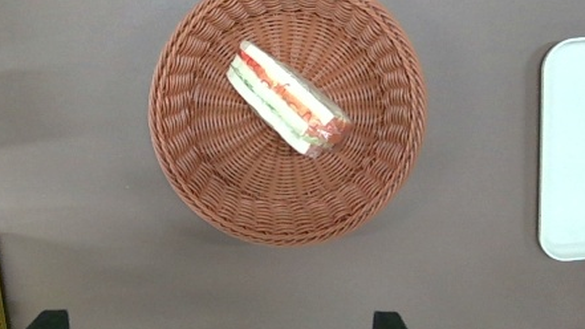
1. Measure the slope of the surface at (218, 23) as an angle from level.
59°
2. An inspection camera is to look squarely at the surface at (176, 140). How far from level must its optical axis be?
31°
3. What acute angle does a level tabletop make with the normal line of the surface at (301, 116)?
52°
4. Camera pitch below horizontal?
78°
